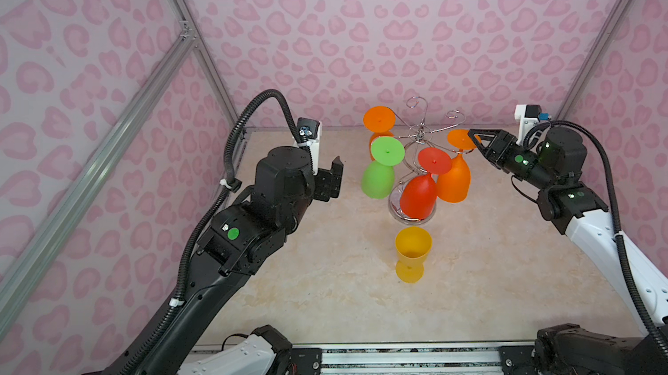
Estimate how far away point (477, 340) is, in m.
0.795
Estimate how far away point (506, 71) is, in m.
1.089
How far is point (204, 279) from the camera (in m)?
0.403
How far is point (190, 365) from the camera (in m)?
0.501
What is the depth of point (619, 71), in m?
0.952
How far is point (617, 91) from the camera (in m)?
0.967
